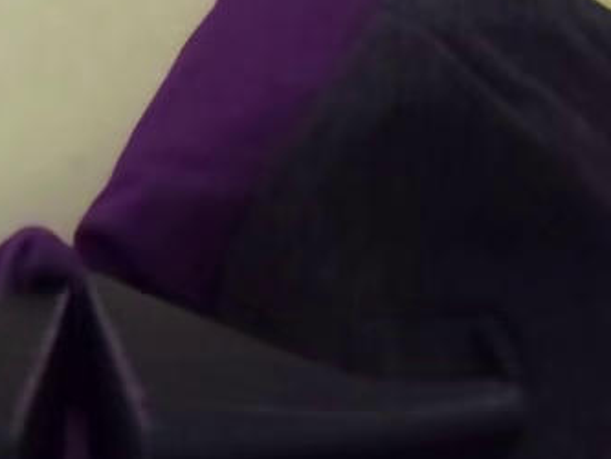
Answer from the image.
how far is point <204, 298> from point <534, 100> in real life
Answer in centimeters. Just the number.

10.9

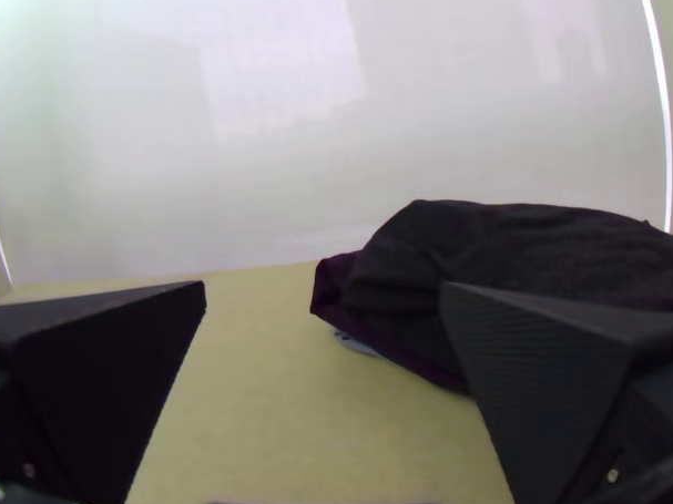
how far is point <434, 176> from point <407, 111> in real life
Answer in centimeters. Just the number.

12.2

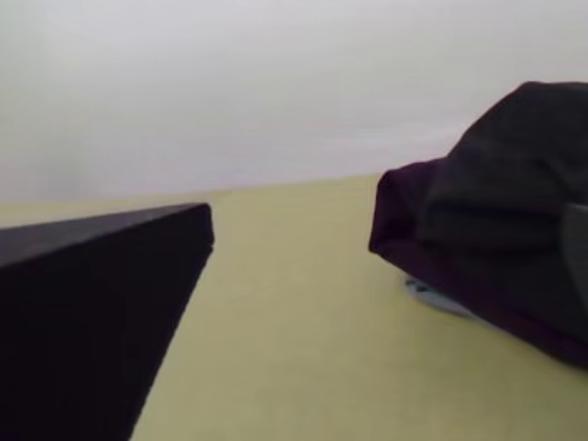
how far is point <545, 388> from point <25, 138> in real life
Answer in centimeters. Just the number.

91.3

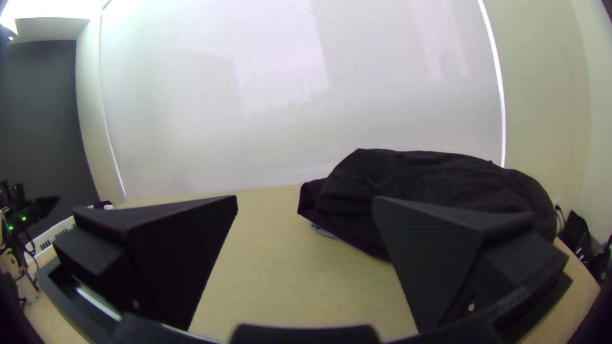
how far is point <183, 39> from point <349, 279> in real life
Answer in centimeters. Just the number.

90.4

